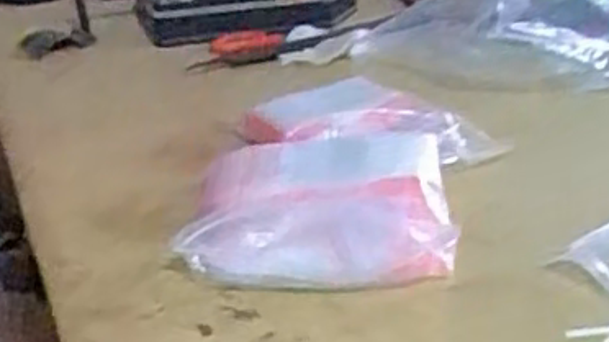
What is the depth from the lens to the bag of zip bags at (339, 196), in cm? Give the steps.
Opposite edges: (174, 250), (506, 145)
Actual span across the line of sight ≈ 23.5 cm
Span in the image = √((506 − 174)² + (250 − 145)²) = 348 px
Focal length ≈ 980 px
Distance from the camera = focal length × actual span / span in the image = 980 × 23.5 / 348 = 66.2 cm
